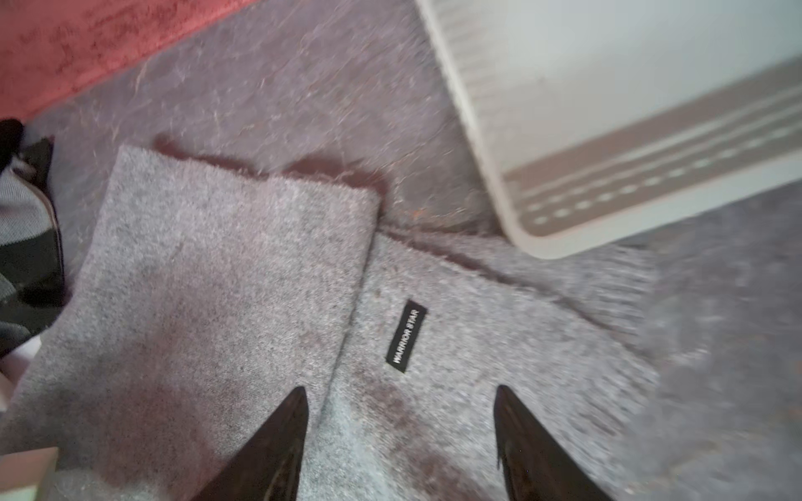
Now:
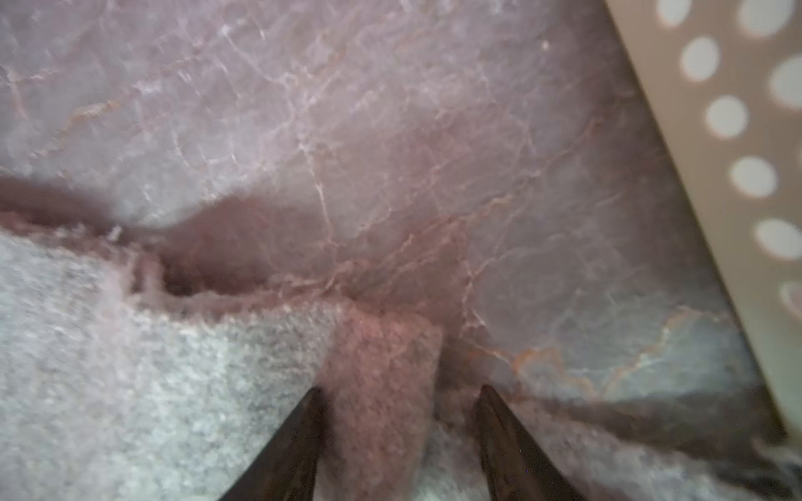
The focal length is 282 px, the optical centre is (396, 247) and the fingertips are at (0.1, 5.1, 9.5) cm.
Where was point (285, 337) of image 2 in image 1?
[317, 194]
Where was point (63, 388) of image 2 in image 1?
[244, 222]
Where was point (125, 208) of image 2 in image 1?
[260, 165]
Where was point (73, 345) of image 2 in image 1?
[247, 208]
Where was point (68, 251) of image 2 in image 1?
[243, 177]
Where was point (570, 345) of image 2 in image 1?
[433, 206]
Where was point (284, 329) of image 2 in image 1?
[317, 191]
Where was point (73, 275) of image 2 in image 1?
[245, 185]
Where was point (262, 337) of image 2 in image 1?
[309, 190]
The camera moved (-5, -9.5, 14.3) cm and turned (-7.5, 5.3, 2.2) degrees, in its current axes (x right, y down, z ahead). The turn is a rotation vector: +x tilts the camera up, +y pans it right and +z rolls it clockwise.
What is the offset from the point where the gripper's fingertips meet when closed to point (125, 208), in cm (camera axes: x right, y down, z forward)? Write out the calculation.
Same point in image 1: (260, 165)
Lens distortion: small
With the camera's turn undone = (260, 165) rotated by (7.5, -5.3, -2.2) degrees = (214, 124)
Shift in x = 214 - 125 = 89 px
Pixels from centre = 214 - 396 = -182 px
Depth = (focal length * move right - pixels from centre * move ahead) / shift = (282 * (-5) - (-182) * 14.3) / 89 = (-1410 - (-2602.6)) / 89 = 1192.6 / 89 = 13.4 cm
Right of the camera: about -13.0 cm
Down from the camera: about -1.7 cm
Offset = (right, down, depth) - fingertips = (-13.0, -1.7, 13.4) - (0.1, 5.1, 9.5) = (-13.1, -6.8, 3.9) cm
Between the fingers? no
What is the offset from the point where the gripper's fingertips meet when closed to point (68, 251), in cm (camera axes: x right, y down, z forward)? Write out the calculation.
Same point in image 1: (243, 177)
Lens distortion: small
With the camera's turn undone = (243, 177) rotated by (7.5, -5.3, -2.2) degrees = (196, 138)
Shift in x = 196 - 68 = 128 px
Pixels from centre = 196 - 396 = -200 px
Depth = (focal length * move right - pixels from centre * move ahead) / shift = (282 * (-5) - (-200) * 14.3) / 128 = (-1410 - (-2860)) / 128 = 1450 / 128 = 11.3 cm
Right of the camera = (x - centre x) * depth / focal length = (68 - 396) * 11.3 / 282 = -13.1 cm
Down from the camera = (y - centre y) * depth / focal length = (251 - 247) * 11.3 / 282 = 0.2 cm
Offset = (right, down, depth) - fingertips = (-13.1, 0.2, 11.3) - (0.1, 5.1, 9.5) = (-13.2, -4.9, 1.8) cm
Between the fingers? no
